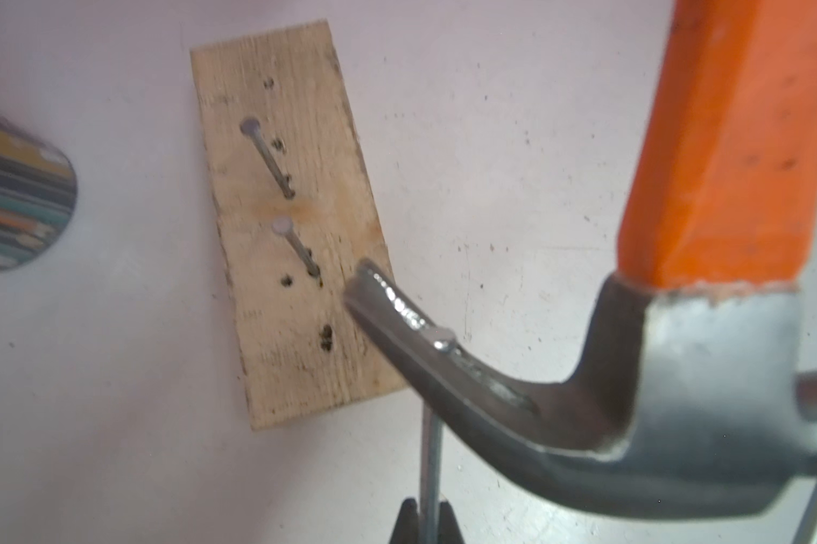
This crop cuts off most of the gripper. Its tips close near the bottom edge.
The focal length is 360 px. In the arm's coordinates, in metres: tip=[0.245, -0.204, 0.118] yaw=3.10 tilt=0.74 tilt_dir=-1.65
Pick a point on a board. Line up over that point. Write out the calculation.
Board: pixel (314, 366)
Where the gripper would land: (417, 471)
Gap right in the image ≈ -0.048 m
Gap up in the image ≈ 0.048 m
Image right, in the arm's axes = (cos(yaw), sin(yaw)) = (cos(3.10), sin(3.10)) = (-0.999, 0.042)
Image up, in the arm's axes = (-sin(yaw), cos(yaw)) = (-0.042, -0.999)
Move = gap right × image right + gap up × image up = -0.048 × (-0.999, 0.042) + 0.048 × (-0.042, -0.999) = (0.046, -0.050) m
Goal = tip + move = (0.245, -0.204) + (0.046, -0.050) = (0.291, -0.254) m
Distance to move = √(0.046² + (-0.050)²) = 0.068 m
Lined up before the move (within 0.02 m)? 0.068 ≥ 0.02, so no
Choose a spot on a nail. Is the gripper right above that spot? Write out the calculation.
Nail: pixel (249, 126)
Where the gripper would land: (417, 471)
Gap right in the image ≈ -0.066 m
Gap up in the image ≈ 0.129 m
Image right, in the arm's axes = (cos(yaw), sin(yaw)) = (cos(3.10), sin(3.10)) = (-0.999, 0.042)
Image up, in the arm's axes = (-sin(yaw), cos(yaw)) = (-0.042, -0.999)
Move = gap right × image right + gap up × image up = -0.066 × (-0.999, 0.042) + 0.129 × (-0.042, -0.999) = (0.061, -0.132) m
Goal = tip + move = (0.245, -0.204) + (0.061, -0.132) = (0.306, -0.336) m
Distance to move = √(0.061² + (-0.132)²) = 0.145 m
Lined up (within 0.02 m)? 0.145 ≥ 0.02, so no
